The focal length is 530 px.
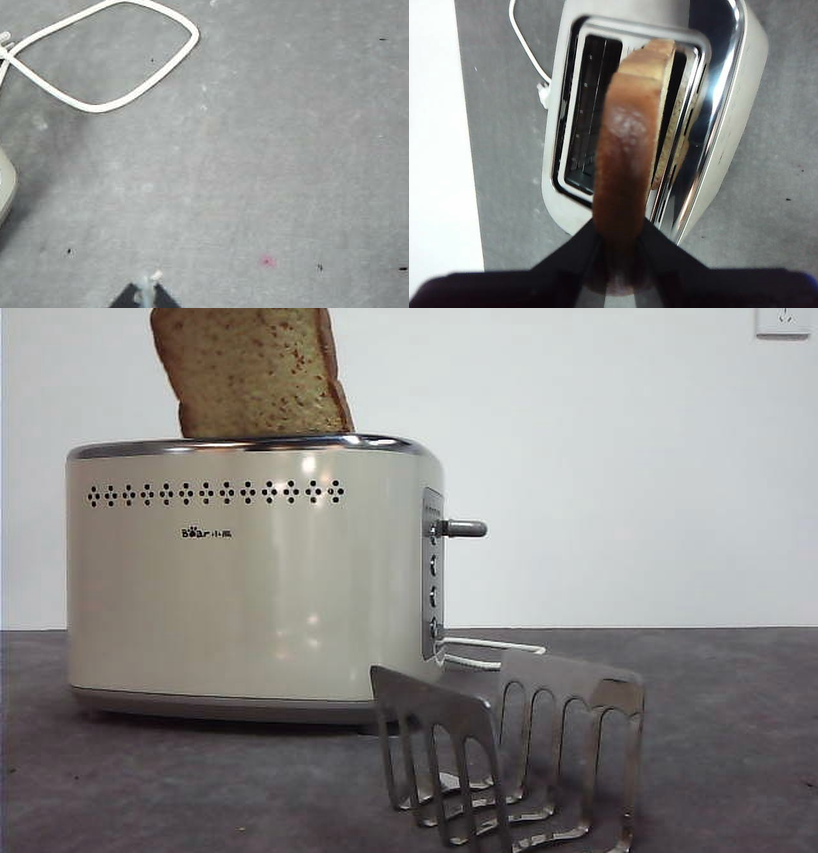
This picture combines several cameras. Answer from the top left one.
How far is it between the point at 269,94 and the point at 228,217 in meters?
0.14

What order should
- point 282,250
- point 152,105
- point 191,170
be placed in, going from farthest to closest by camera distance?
point 152,105 → point 191,170 → point 282,250

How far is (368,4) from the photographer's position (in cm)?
56.7

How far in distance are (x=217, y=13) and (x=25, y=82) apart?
0.23 metres

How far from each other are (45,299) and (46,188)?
0.11 m

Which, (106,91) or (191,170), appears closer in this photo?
(191,170)

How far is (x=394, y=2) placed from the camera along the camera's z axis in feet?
1.84

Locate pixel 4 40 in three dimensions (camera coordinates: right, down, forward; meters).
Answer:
(-0.239, -0.135, 0.626)

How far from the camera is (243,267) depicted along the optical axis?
38.9 centimetres

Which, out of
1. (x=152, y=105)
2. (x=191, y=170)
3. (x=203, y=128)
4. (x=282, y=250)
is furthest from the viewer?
(x=152, y=105)

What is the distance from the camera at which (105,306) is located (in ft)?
1.26

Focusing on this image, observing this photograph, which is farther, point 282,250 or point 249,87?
point 249,87

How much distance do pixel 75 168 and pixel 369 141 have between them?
0.26 metres

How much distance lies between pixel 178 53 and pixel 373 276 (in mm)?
305

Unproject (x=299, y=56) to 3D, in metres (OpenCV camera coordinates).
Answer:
(0.091, -0.094, 0.533)

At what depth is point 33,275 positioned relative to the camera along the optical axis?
0.41 m

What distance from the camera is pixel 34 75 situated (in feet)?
1.90

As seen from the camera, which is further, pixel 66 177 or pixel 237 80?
pixel 237 80

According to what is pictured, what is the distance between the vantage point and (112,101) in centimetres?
53.9

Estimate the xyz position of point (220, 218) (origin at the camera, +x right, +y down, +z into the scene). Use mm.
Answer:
(12, 51, 421)

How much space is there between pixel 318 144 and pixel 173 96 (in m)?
0.15

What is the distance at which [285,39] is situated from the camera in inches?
21.80

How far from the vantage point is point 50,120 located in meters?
0.54
